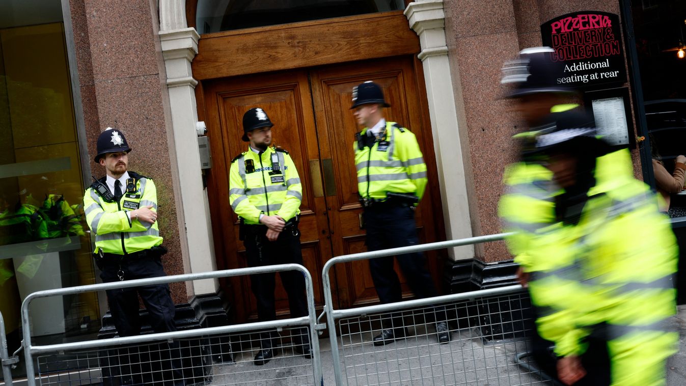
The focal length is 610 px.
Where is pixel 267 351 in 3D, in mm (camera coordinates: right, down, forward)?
(-486, 1023, 3941)

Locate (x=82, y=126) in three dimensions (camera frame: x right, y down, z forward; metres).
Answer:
(-2.43, -0.63, 5.71)

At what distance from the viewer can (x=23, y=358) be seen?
6004 millimetres

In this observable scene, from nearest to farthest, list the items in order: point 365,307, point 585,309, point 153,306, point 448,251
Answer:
point 585,309, point 365,307, point 153,306, point 448,251

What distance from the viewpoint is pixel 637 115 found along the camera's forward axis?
5.95 m

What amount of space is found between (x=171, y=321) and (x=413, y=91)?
3203 mm

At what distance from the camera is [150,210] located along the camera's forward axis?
489cm

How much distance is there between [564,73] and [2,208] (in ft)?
18.7

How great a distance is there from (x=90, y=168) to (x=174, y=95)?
39.9 inches

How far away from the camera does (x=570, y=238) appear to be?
219cm

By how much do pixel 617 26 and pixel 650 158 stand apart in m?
1.32

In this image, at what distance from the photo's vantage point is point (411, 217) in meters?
5.24

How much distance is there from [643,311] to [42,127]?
5799 mm

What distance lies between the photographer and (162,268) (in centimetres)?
509

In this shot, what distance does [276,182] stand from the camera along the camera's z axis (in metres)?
5.43

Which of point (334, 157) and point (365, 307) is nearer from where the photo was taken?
point (365, 307)

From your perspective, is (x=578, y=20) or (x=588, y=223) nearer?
(x=588, y=223)

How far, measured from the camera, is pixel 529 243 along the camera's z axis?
7.60 feet

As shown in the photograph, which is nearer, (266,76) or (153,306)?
(153,306)

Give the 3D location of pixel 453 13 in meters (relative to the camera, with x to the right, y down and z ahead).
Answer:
(1.01, -1.64, 5.60)

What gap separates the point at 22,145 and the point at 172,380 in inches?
138

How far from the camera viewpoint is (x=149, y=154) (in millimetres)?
5496

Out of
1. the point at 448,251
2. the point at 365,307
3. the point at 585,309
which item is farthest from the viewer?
the point at 448,251
